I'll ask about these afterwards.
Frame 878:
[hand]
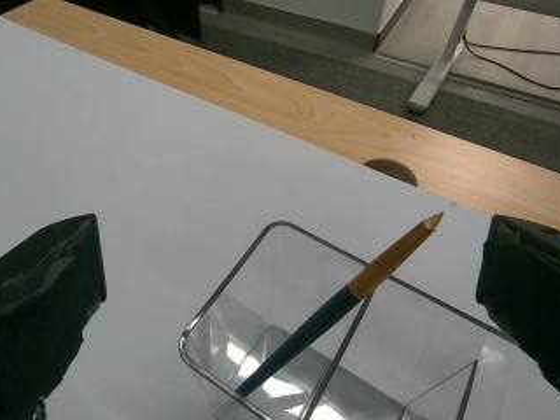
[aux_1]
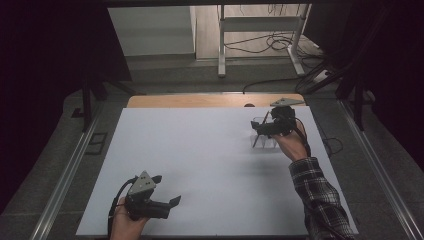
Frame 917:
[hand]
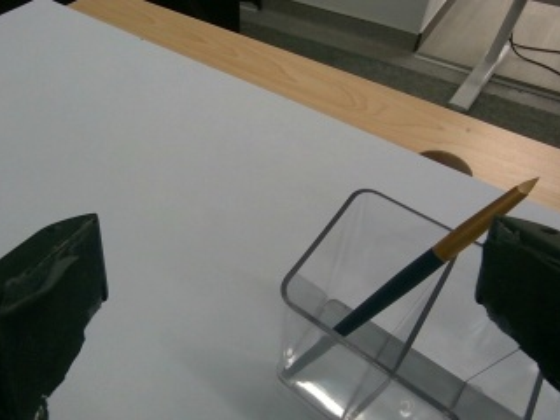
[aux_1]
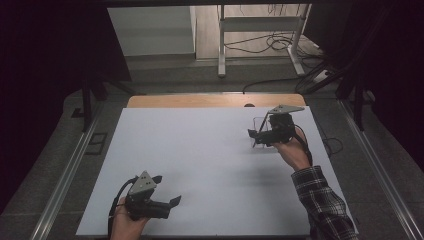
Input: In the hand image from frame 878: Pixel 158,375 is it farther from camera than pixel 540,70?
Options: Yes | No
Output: No
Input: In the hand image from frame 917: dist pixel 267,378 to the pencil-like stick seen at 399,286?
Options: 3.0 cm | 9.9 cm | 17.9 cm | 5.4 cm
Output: 9.9 cm
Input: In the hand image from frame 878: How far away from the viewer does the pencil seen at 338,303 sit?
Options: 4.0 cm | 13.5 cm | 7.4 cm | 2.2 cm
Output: 13.5 cm
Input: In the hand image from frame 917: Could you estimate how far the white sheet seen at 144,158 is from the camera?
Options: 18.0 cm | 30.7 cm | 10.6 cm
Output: 30.7 cm
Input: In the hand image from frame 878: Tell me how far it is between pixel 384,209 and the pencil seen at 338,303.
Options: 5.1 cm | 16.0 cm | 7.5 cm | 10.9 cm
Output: 16.0 cm
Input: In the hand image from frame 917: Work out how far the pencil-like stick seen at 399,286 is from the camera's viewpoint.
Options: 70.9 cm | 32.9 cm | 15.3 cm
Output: 15.3 cm
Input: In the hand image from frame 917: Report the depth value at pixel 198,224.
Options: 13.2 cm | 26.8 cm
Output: 26.8 cm
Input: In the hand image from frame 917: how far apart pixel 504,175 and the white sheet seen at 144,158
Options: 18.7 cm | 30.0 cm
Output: 30.0 cm
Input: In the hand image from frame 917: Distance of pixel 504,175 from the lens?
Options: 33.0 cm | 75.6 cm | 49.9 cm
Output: 33.0 cm
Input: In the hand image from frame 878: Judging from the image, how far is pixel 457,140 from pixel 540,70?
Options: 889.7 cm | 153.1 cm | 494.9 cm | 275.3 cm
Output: 153.1 cm
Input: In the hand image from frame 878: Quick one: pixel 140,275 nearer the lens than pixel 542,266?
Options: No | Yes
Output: No
